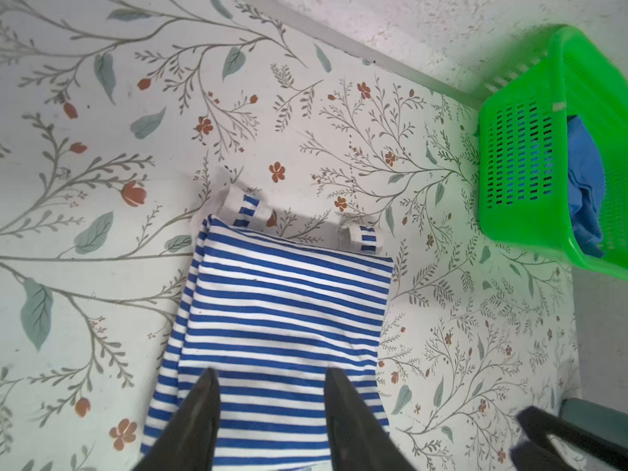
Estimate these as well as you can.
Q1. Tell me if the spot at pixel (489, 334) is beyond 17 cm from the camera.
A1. yes

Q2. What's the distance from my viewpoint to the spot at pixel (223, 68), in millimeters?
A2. 212 mm

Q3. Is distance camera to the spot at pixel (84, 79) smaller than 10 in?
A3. yes

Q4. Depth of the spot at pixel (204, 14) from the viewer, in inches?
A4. 8 in

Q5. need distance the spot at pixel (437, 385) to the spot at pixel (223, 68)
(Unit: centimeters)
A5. 39 cm

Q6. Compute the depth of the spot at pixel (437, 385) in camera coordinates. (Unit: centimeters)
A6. 33 cm

